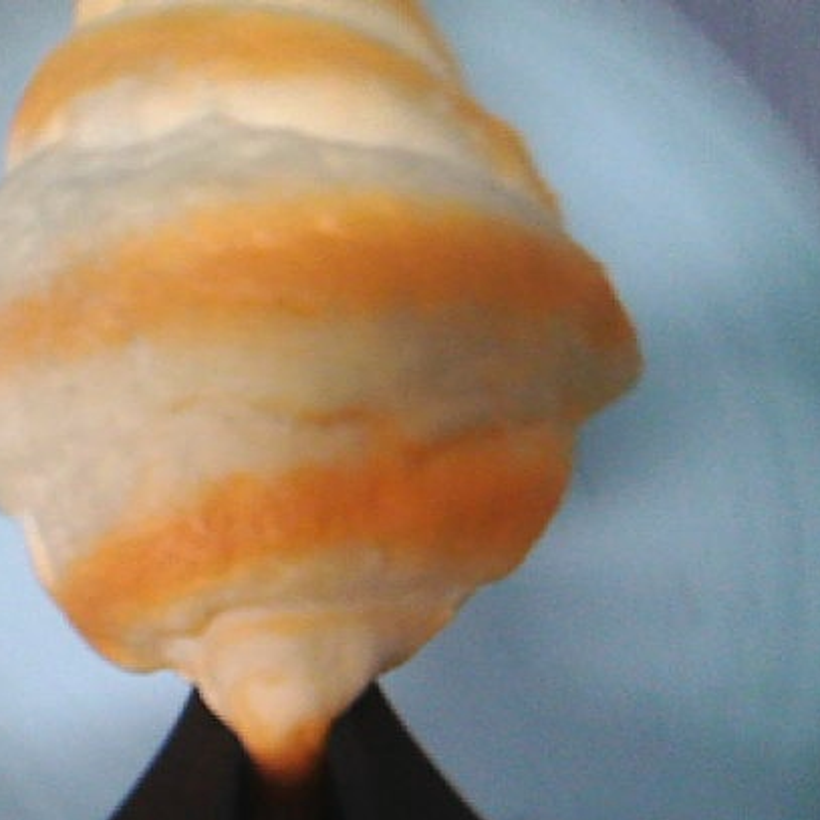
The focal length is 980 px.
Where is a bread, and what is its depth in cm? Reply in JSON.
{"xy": [279, 341], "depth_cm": 9.9}
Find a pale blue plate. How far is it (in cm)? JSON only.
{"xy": [673, 706], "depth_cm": 19.5}
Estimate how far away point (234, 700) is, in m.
0.097
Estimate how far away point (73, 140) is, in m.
0.116
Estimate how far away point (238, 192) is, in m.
0.104
